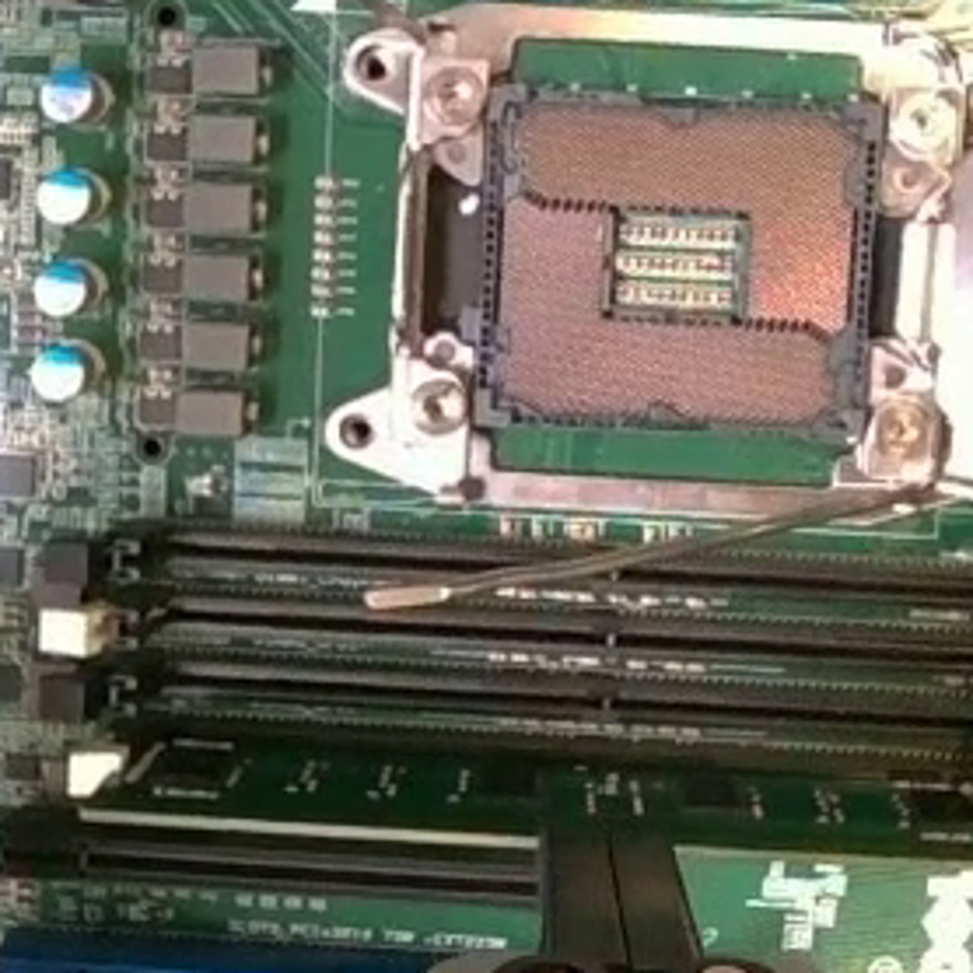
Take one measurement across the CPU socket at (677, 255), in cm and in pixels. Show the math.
Actual size ≈ 7.5 cm
Opposite edges: (665, 509), (689, 16)
Size in the image = √((689 − 665)² + (509 − 16)²) = 494 px
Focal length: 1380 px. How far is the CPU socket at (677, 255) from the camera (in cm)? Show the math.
Depth = focal length × actual size / size in the image = 1380 × 7.5 / 494 = 21.0 cm
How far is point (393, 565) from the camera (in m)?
0.214
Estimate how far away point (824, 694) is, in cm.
21.2
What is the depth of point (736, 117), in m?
0.208
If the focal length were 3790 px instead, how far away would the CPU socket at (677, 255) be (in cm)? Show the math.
Depth = focal length × actual size / size in the image = 3790 × 7.5 / 494 = 57.5 cm
